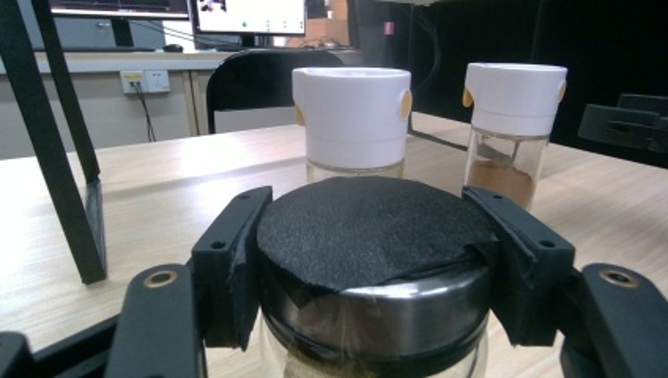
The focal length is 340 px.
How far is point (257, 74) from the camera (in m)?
0.95
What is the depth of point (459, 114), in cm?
153.9
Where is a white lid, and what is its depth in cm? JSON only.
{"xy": [515, 90], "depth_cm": 24.4}
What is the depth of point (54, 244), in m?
0.26
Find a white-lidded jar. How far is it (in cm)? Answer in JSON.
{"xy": [353, 100], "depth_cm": 17.1}
